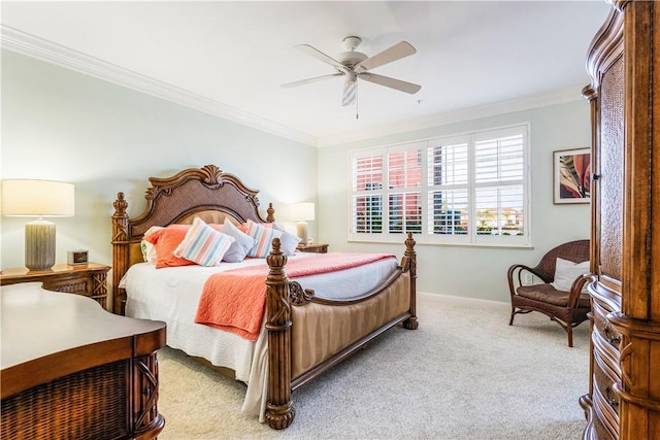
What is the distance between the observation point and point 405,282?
3.44 metres

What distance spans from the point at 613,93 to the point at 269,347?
1.89 m

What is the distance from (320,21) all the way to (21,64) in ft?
8.06

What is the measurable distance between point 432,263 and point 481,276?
2.14ft

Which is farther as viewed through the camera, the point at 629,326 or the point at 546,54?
the point at 546,54

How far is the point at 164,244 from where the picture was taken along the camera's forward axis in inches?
118

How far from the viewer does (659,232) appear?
0.79 m

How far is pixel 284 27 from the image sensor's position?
2.46 metres

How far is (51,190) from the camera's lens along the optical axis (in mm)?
2410

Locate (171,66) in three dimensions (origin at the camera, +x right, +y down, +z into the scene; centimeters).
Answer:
(-151, -146, 308)

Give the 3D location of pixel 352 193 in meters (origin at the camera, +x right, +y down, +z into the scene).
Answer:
(0.37, -0.45, 5.45)

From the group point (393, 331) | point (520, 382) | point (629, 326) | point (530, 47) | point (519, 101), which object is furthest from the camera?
point (519, 101)

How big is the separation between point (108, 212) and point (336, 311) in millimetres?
2488

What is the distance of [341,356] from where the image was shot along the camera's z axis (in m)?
2.36

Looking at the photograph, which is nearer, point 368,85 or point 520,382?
point 520,382

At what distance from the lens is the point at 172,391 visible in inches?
86.2

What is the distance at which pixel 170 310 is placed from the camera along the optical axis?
2.49 meters

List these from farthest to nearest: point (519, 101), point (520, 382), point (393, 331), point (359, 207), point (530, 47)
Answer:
point (359, 207), point (519, 101), point (393, 331), point (530, 47), point (520, 382)

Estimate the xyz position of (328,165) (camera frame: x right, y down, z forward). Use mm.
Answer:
(-27, -965, 5707)

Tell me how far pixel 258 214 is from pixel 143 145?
1652mm

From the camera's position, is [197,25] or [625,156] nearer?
[625,156]

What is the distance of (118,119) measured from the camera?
10.6ft

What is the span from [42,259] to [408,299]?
3244 millimetres
